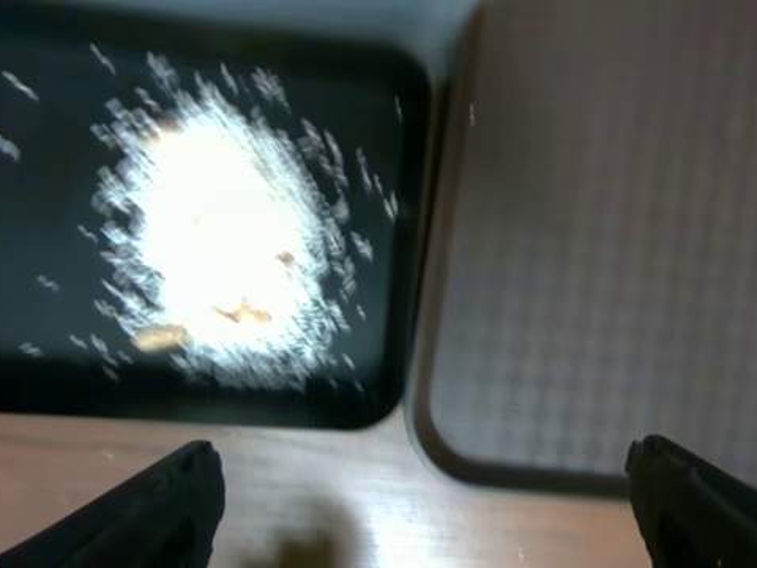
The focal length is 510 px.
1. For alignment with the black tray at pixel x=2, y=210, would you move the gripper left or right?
left
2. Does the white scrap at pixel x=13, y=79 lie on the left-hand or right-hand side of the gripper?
left
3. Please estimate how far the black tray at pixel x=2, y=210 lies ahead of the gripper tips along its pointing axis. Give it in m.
0.177
